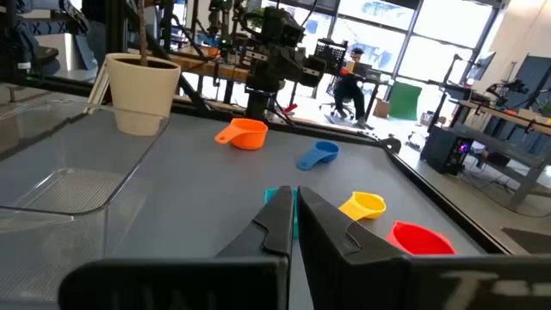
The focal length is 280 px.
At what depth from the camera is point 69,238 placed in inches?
9.12

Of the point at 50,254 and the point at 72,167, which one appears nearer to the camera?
the point at 50,254

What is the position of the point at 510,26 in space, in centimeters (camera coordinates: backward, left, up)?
(-406.7, -349.3, 189.6)

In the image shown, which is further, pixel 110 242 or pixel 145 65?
pixel 145 65

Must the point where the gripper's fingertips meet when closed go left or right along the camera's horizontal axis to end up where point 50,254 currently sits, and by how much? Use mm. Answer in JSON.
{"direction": "left", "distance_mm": 208}

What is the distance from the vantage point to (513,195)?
10.649 ft

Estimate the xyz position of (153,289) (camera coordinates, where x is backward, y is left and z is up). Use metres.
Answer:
(-0.035, 0.015, -0.017)

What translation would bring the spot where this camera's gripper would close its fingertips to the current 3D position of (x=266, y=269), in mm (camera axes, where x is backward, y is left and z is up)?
(74, 11, 4)

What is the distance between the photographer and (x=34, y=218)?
0.198 metres

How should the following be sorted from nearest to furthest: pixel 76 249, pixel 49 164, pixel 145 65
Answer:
pixel 76 249 → pixel 49 164 → pixel 145 65

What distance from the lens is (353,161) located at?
2.181 feet

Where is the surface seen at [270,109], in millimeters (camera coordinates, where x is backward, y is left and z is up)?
(-773, 5, 126)

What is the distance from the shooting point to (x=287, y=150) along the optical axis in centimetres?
63.4

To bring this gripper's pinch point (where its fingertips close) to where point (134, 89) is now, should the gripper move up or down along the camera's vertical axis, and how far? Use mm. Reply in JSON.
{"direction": "up", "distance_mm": 151}

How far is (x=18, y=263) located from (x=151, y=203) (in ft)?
0.455

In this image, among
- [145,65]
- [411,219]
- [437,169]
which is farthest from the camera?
[437,169]

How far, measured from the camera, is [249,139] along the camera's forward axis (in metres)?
0.601

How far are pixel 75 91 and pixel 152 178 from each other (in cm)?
53.2

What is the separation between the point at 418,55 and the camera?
4.337 meters

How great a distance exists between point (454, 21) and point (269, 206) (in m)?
5.472

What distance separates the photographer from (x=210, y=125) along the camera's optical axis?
0.672 metres

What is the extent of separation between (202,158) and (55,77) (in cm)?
59.1

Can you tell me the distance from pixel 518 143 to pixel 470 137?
0.709 metres

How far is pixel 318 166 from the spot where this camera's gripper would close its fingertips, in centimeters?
49.5

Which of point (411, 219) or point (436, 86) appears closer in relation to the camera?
point (411, 219)

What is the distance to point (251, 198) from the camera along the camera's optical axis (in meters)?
0.431

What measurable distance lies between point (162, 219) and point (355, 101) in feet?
12.308
